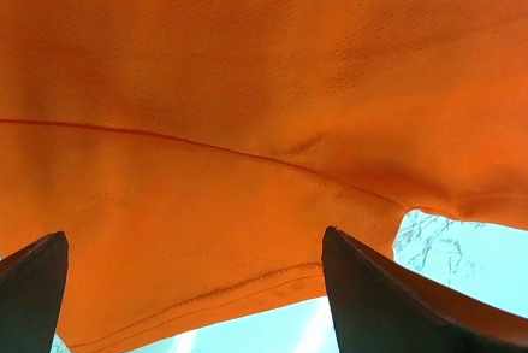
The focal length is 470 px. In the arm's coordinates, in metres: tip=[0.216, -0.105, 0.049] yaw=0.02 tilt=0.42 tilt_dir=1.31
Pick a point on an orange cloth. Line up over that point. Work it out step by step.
Orange cloth: at (187, 81)
Where the gripper would land: (181, 184)
Gap right in the picture ≈ 0.003 m
Gap up in the picture ≈ 0.042 m
Picture right, in the arm's axes = (cos(yaw), sin(yaw)) = (cos(0.02), sin(0.02)) = (1.000, 0.020)
Picture up, in the arm's axes = (-sin(yaw), cos(yaw)) = (-0.020, 1.000)
Move = gap right · picture right + gap up · picture up = 0.003 · (1.000, 0.020) + 0.042 · (-0.020, 1.000) = (0.002, 0.042) m
Target = tip + move = (0.216, -0.105) + (0.002, 0.042) = (0.218, -0.063) m
Distance to move = √(0.002² + 0.042²) = 0.042 m
Lined up already (within 0.02 m)? 0.042 ≥ 0.02, so no
